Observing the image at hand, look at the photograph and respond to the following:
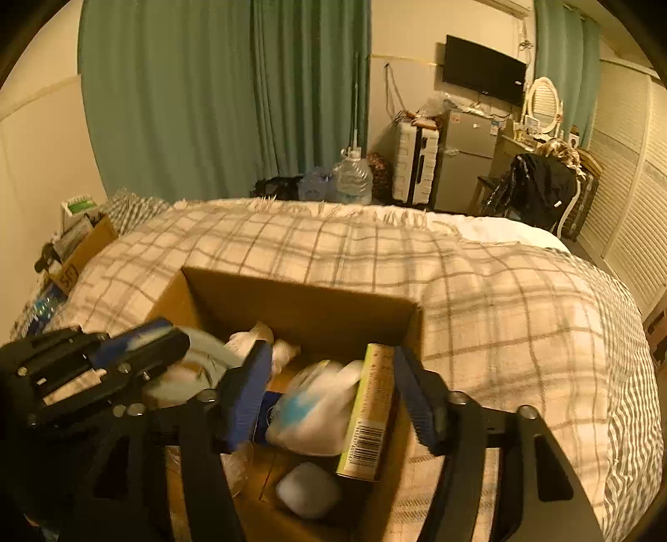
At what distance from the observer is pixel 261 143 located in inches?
76.81

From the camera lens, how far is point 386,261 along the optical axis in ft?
1.11

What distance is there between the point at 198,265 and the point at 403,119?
181.8cm

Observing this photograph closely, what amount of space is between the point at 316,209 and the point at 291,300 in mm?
414

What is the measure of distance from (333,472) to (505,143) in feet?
7.41

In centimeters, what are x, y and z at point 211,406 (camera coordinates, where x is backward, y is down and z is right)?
(-6.9, 4.0, -3.9)

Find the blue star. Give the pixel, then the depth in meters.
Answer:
(317,404), 0.166 meters

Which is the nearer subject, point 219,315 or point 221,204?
point 219,315

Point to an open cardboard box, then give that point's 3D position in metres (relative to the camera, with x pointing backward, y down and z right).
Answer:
[300,304], at (-0.208, 0.020, -0.027)

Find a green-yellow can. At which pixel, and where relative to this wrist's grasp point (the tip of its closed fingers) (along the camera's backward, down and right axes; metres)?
(369, 412), offset (-0.031, 0.055, 0.024)

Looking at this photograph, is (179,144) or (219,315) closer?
(219,315)

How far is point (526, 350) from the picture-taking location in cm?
19.8

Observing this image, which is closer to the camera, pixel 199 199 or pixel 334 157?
pixel 199 199

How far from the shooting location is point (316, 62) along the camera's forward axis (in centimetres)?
150.2

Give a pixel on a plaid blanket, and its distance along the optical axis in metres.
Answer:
[480,300], 0.249 metres

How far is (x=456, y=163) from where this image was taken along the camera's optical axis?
1.54 meters

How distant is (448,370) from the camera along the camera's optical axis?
22.4 cm

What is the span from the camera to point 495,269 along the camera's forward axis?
11.00 inches

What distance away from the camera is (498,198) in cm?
103.6

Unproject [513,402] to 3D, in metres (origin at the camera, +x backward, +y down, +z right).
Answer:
(-0.171, 0.111, 0.163)

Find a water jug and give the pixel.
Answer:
(352,179)

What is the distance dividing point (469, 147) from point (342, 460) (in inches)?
75.61
